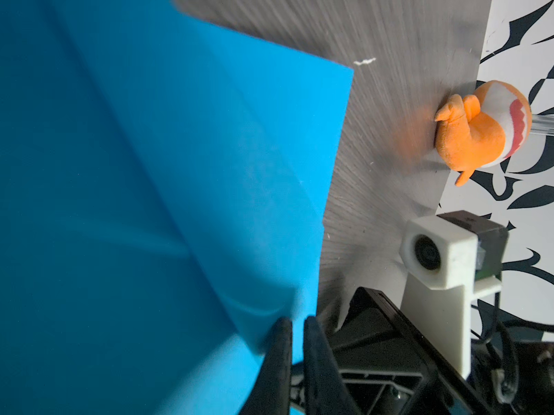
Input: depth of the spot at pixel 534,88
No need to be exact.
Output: 20 inches
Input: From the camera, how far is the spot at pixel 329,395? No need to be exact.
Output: 2 inches
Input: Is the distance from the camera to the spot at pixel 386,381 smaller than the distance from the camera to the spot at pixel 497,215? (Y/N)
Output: Y
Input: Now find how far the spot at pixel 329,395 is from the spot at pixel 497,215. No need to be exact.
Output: 32 inches
